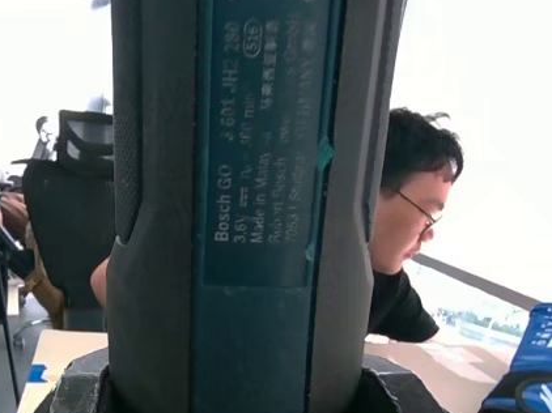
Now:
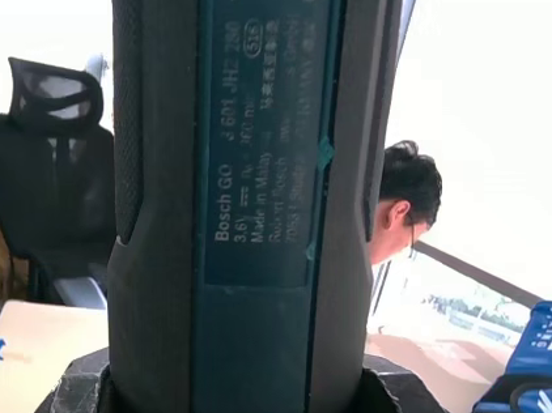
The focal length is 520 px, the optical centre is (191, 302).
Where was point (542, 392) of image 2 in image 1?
[543, 386]
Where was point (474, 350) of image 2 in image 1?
[481, 354]
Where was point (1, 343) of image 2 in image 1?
[43, 367]
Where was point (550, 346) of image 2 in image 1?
[549, 344]
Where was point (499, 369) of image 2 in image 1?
[504, 368]
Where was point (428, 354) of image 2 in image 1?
[436, 359]
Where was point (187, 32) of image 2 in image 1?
on the gripper
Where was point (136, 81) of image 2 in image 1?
on the gripper
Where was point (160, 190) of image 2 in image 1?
on the gripper
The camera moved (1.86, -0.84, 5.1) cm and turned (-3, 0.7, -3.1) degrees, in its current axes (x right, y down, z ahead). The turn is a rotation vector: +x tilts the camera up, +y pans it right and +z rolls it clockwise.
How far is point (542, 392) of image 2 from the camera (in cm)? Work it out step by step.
In image 1: (543, 386)
Lens distortion: small
Without the rotation = (543, 386) rotated by (3, -0.7, 3.1) degrees = (527, 376)
Shift in y = 376 - 392 = -16 px
Pixels from centre = 376 - 302 = 74 px
Depth = (focal length × move down - pixels from centre × move ahead) / shift = (520 × (-0.84) - 74 × 5.1) / (-16) = (-436.8 - 377.4) / (-16) = -814.2 / (-16) = 50.9 cm
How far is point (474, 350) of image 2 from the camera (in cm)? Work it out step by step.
In image 1: (481, 354)
Lens distortion: small
Without the rotation = (481, 354) rotated by (3, -0.7, 3.1) degrees = (469, 342)
Shift in y = 342 - 350 = -8 px, too small to triangulate
Depth ≈ 72.4 cm
